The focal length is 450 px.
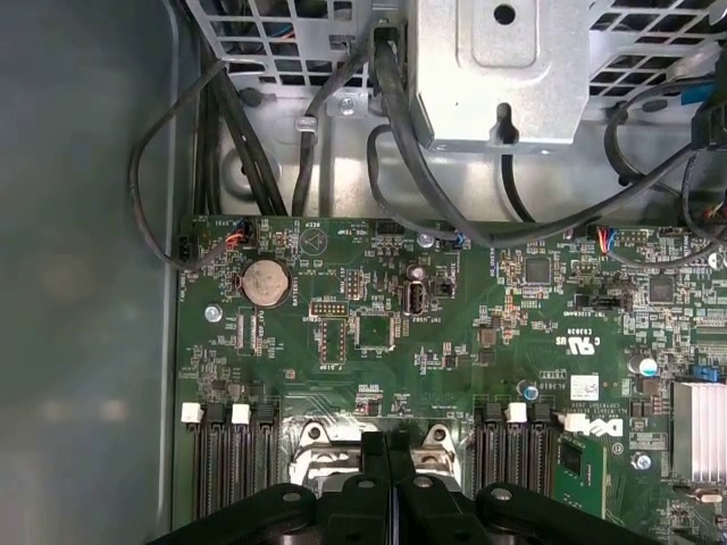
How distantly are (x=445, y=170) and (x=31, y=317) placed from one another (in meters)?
0.175

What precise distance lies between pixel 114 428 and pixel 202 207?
0.105 m

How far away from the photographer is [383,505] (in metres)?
0.097

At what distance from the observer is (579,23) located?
0.408 feet

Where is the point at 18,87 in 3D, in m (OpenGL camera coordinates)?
(-0.081, 0.045, -0.105)

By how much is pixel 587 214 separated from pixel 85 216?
0.630ft

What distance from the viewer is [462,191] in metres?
0.219

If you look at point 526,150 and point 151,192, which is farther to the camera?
point 151,192

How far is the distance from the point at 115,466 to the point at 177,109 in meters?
0.135

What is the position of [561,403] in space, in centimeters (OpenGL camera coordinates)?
(9.1, -5.7, -20.3)

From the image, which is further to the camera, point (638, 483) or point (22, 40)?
point (638, 483)

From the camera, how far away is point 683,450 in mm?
197

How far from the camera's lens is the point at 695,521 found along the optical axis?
203 millimetres

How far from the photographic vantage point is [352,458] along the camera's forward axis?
0.192 m

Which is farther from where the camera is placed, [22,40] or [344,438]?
[344,438]

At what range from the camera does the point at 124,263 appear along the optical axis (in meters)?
0.160

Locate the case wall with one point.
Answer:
[80,285]

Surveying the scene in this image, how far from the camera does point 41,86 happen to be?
0.113m
